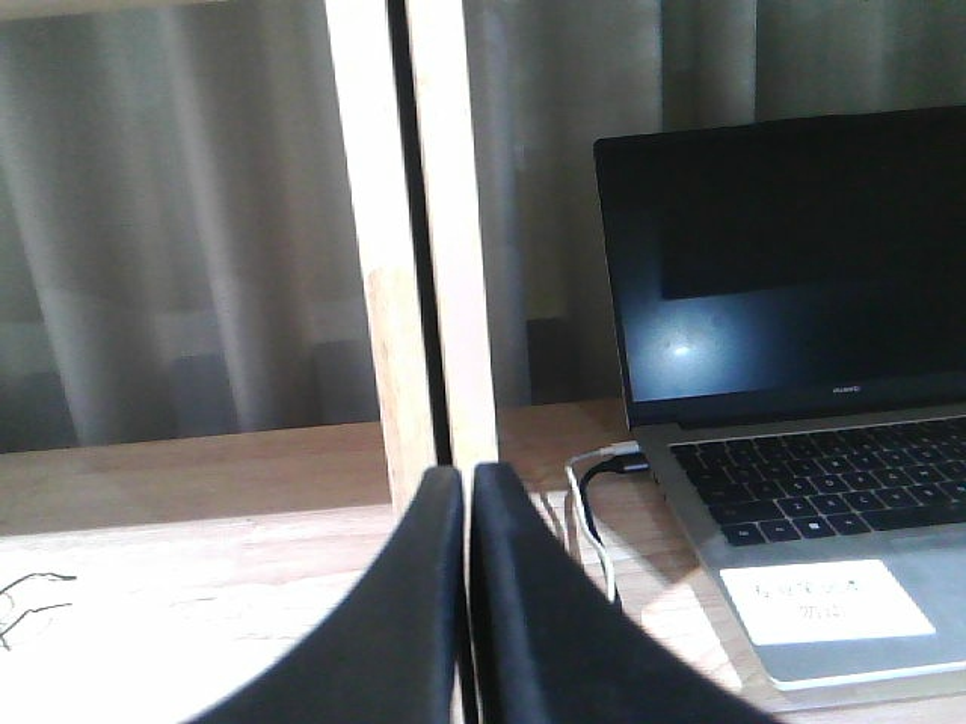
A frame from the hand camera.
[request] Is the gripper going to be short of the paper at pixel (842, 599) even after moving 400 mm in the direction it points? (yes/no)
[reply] no
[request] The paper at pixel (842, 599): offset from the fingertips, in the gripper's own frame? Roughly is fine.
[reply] 18 cm to the right, 18 cm down and 18 cm forward
